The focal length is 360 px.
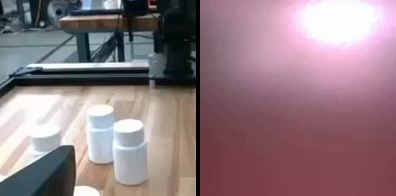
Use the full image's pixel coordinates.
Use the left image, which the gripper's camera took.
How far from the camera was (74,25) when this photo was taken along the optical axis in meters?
1.776

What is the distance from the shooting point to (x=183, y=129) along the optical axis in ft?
1.804

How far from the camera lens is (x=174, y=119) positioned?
584 millimetres

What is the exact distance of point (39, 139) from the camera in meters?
0.413

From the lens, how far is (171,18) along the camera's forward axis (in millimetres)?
687

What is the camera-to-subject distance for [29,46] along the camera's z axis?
449.3cm

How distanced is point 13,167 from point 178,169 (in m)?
0.219

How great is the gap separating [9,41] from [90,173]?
4715 millimetres

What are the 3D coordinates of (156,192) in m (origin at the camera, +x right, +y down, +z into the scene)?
(0.069, 0.109, 0.406)

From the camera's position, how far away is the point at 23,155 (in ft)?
1.706

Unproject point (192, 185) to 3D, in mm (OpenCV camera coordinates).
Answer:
(112, 103, 410)

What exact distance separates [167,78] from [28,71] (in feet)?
1.106

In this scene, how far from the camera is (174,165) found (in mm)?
453

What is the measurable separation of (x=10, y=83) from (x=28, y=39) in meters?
4.255

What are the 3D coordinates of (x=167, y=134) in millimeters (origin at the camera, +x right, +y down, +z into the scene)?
(107, 56, 535)

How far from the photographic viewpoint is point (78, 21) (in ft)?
5.822
